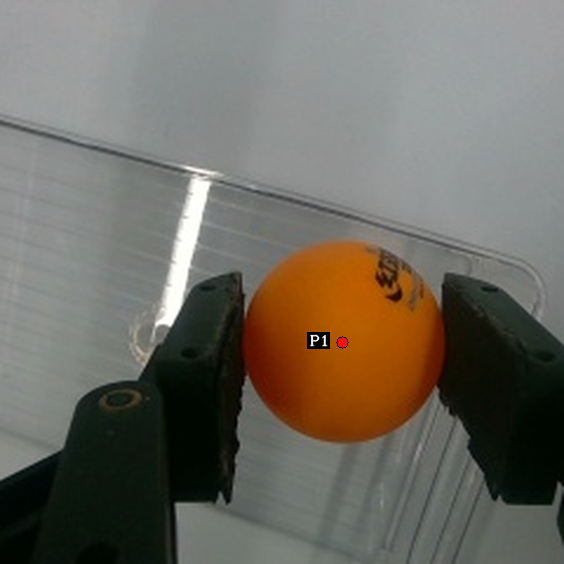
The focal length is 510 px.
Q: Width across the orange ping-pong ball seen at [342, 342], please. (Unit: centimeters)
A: 3.4 centimetres
